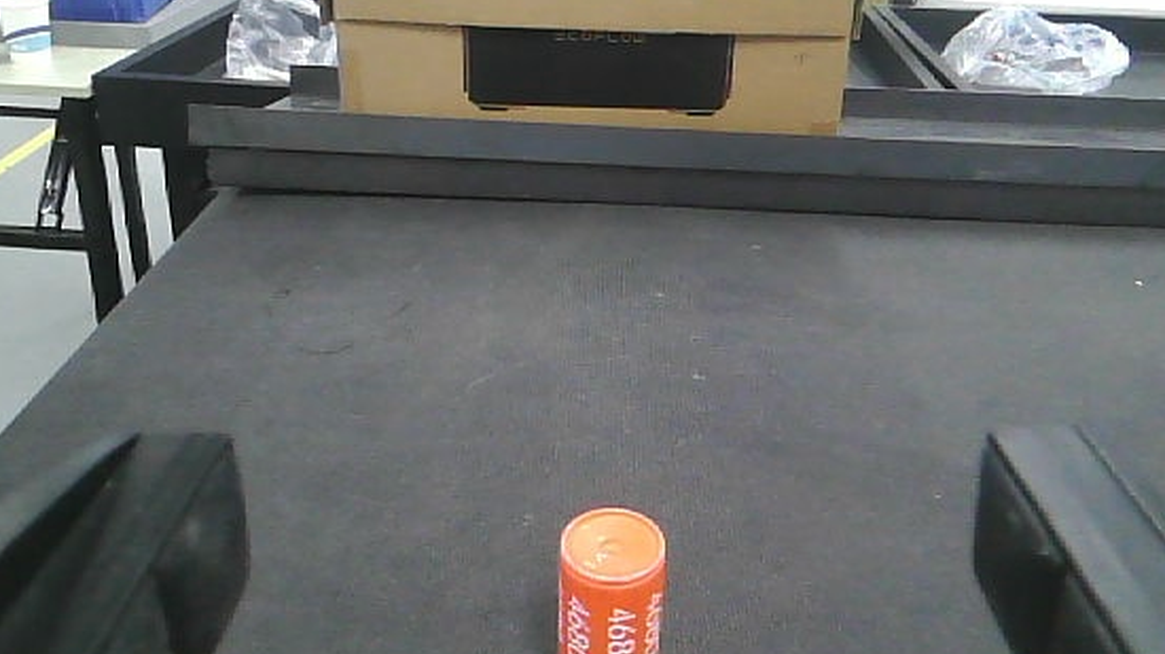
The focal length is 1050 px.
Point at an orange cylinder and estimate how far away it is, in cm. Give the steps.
Location: (613, 549)
Endpoints: (561, 614), (662, 616)
Apparent span = √((662 − 561)² + (616 − 614)²) = 101 px
True span ≈ 4.3 cm
Depth = focal length × true span / apparent span = 1050 × 4.3 / 101 = 44.7 cm
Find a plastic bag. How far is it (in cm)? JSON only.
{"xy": [1009, 49], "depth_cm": 167.4}
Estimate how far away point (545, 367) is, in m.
0.72
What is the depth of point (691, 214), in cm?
95.3
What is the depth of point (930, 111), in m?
1.19
